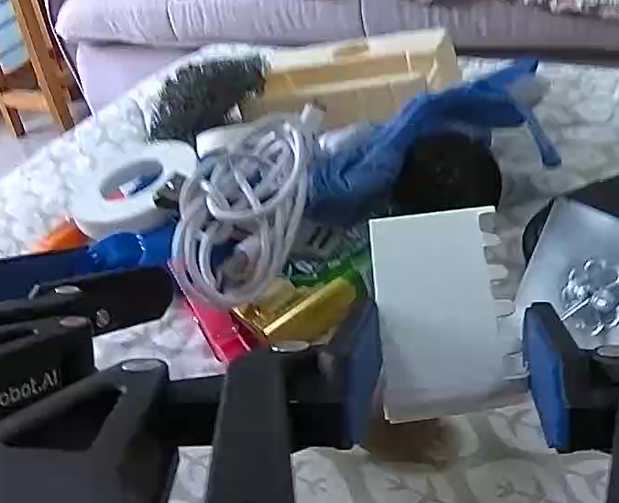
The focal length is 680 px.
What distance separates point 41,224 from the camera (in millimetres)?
289

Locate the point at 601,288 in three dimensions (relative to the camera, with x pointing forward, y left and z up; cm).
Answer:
(14.9, -6.7, -1.0)

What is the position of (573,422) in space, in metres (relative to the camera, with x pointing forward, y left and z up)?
(0.085, -0.034, -0.024)

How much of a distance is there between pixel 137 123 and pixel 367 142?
0.183 metres

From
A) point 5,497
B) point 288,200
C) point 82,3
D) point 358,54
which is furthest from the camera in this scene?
point 82,3

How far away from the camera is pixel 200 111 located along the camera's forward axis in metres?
0.276

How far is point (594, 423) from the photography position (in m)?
0.085

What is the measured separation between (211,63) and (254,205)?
11.9cm

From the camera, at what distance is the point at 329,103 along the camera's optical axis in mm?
273

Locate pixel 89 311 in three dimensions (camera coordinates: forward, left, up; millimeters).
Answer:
(149, 50, -14)

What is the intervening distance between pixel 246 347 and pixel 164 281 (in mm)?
32

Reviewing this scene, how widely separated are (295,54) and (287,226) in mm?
141

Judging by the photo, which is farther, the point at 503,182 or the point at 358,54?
the point at 358,54

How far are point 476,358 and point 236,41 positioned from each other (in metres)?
0.733

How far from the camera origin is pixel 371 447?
6.30 inches

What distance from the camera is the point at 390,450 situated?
158 mm

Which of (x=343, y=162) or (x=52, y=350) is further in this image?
(x=343, y=162)

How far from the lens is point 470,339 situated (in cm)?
11.3

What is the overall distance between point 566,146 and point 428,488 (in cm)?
15.1

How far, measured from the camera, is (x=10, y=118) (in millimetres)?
1340

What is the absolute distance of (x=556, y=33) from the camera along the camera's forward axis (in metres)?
0.553

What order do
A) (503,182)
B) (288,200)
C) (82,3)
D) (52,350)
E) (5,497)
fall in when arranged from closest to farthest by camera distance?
(5,497) → (52,350) → (288,200) → (503,182) → (82,3)

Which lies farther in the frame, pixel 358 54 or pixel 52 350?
pixel 358 54
